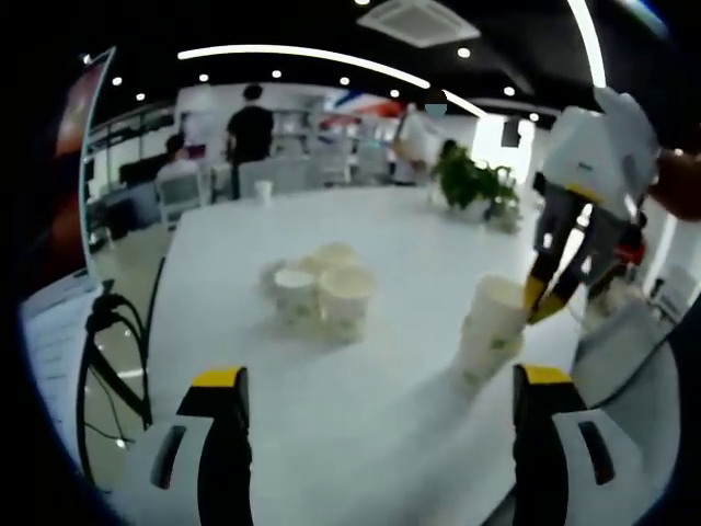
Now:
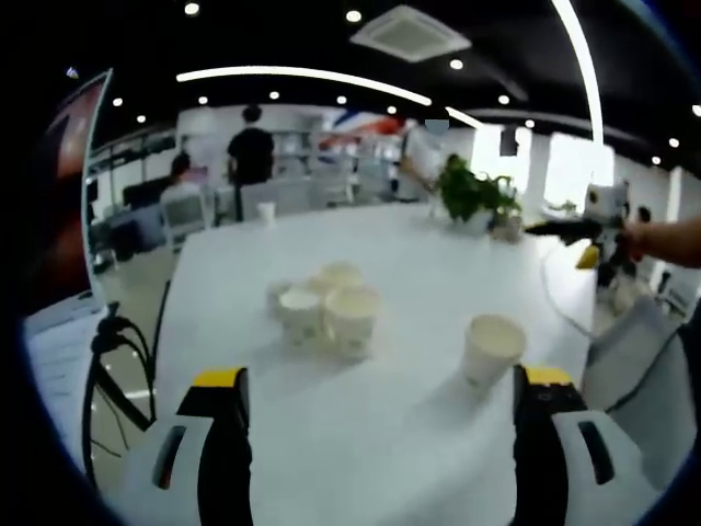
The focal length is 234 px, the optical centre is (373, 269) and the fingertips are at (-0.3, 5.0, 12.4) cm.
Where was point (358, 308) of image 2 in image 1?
[352, 289]
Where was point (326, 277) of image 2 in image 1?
[322, 257]
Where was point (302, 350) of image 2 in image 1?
[295, 329]
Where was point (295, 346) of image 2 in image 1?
[287, 325]
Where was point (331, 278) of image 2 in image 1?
[326, 258]
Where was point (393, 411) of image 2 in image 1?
[386, 396]
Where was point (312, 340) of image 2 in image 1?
[305, 319]
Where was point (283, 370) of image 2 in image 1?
[275, 350]
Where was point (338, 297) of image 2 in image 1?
[333, 277]
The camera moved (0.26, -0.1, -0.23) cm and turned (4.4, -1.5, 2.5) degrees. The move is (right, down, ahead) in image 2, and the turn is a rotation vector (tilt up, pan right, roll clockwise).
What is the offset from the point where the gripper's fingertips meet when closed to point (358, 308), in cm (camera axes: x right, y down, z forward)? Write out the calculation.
Match in image 1: (352, 289)
Lens distortion: small
With the camera's turn undone = (352, 289) rotated by (-4.4, 1.5, -2.5) degrees = (359, 308)
Parallax in x = 359 − 358 = 1 px, too small to triangulate
Depth ≈ 27.7 cm
Right of the camera = (x − centre x) × depth / focal length = (358 − 373) × 27.7 / 234 = -1.8 cm
Down from the camera = (y − centre y) × depth / focal length = (308 − 269) × 27.7 / 234 = 4.6 cm
Offset = (right, down, depth) − fingertips = (-1.8, 4.6, 27.7) − (-0.3, 5.0, 12.4) = (-1.5, -0.4, 15.3) cm
If I closed now, would that point be between the fingertips? no
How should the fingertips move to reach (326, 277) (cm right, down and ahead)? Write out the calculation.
Match in image 1: (322, 257)
Lens distortion: small
With the camera's turn undone = (322, 257) rotated by (-4.4, 1.5, -2.5) degrees = (328, 277)
Parallax in x = 328 − 326 = 2 px, too small to triangulate
Depth ≈ 33.9 cm
Right of the camera = (x − centre x) × depth / focal length = (326 − 373) × 33.9 / 234 = -6.8 cm
Down from the camera = (y − centre y) × depth / focal length = (277 − 269) × 33.9 / 234 = 1.2 cm
Offset = (right, down, depth) − fingertips = (-6.8, 1.2, 33.9) − (-0.3, 5.0, 12.4) = (-6.5, -3.8, 21.5) cm
If I closed now, would that point be between the fingertips? no
